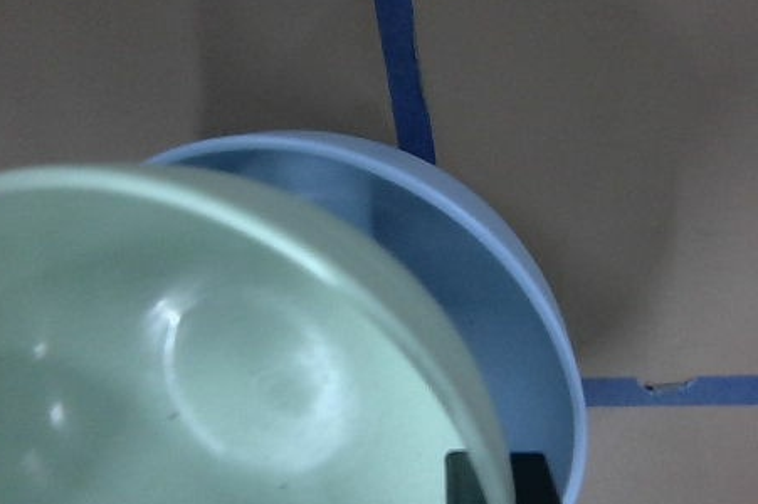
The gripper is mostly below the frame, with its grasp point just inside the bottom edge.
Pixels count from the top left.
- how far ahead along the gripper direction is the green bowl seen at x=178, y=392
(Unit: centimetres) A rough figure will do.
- 4 centimeters or so.
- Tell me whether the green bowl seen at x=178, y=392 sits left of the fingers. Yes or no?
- yes
